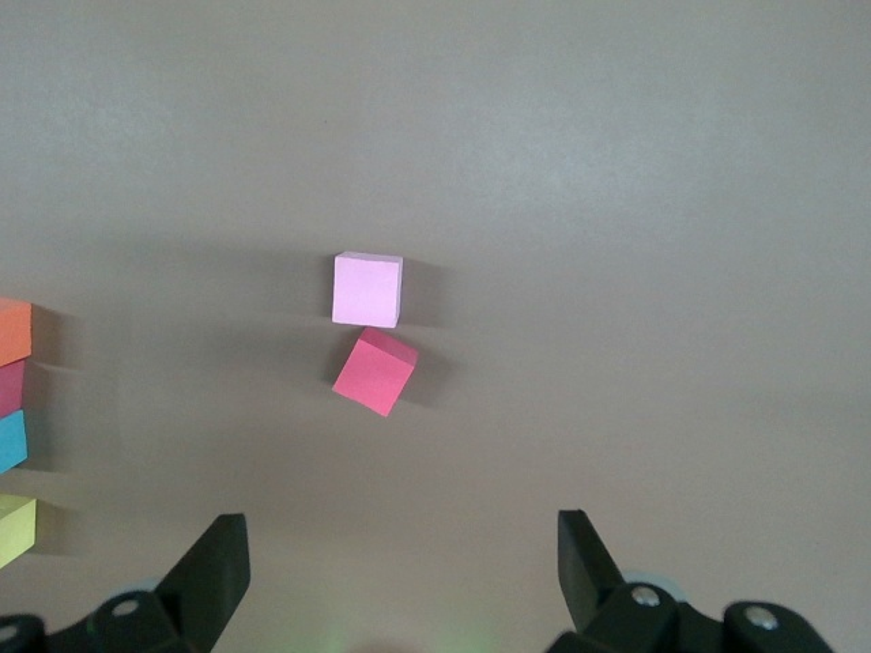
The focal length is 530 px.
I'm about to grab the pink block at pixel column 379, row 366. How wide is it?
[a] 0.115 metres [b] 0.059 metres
[b]

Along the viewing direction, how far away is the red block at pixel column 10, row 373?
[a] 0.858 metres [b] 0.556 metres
[b]

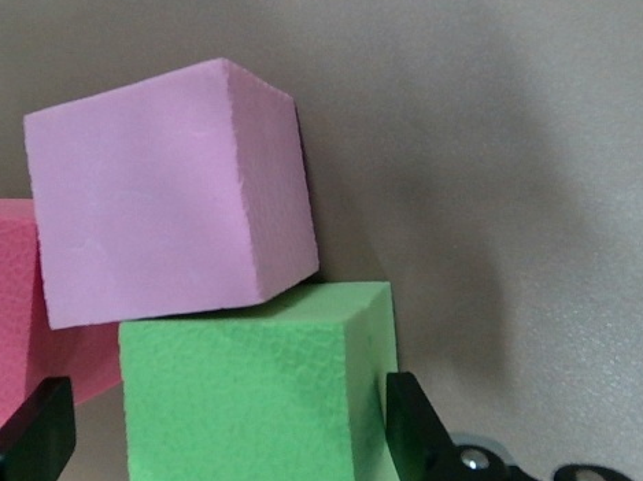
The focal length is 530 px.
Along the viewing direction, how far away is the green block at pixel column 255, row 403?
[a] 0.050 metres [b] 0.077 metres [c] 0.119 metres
[c]

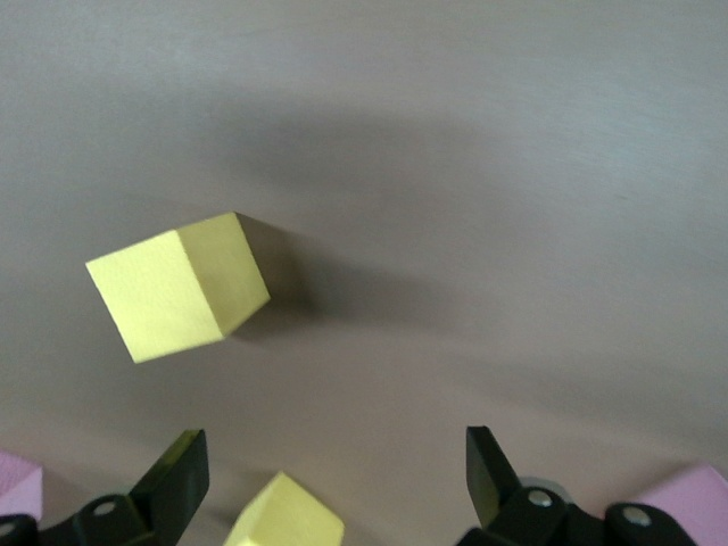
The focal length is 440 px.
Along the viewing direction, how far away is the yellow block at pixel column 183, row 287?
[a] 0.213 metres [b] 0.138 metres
[a]

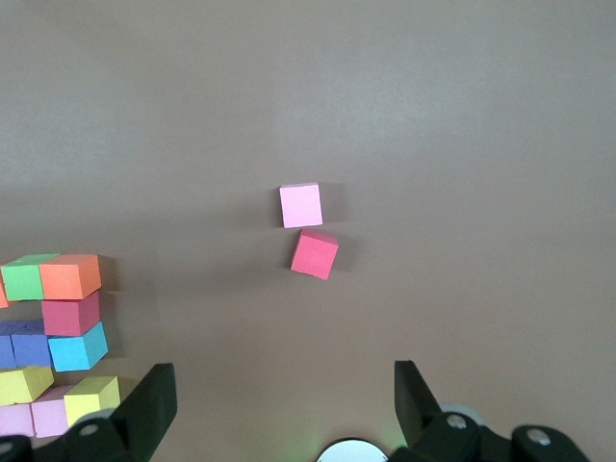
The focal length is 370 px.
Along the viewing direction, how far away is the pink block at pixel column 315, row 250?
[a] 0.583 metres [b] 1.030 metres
[a]

